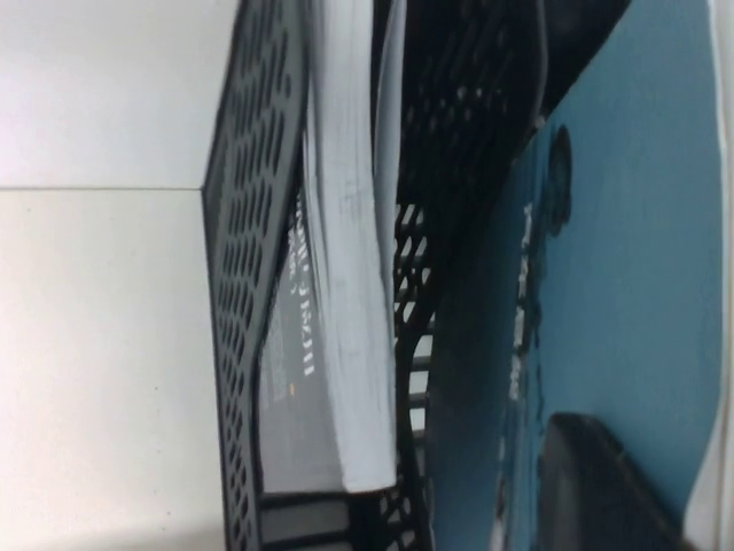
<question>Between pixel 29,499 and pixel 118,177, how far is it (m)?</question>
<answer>0.207</answer>
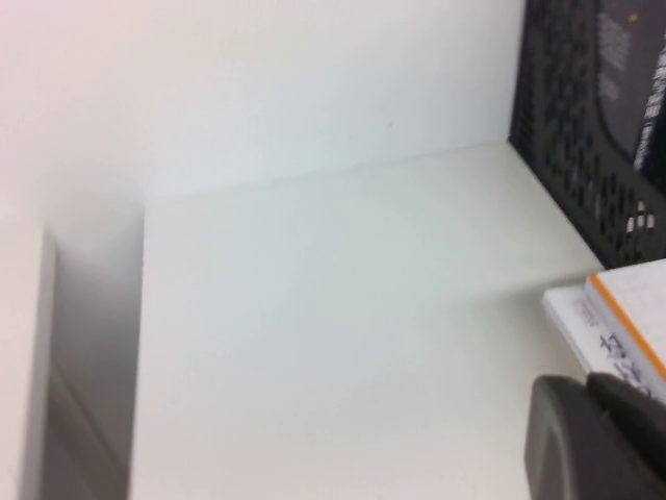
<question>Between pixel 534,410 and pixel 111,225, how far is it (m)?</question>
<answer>0.606</answer>
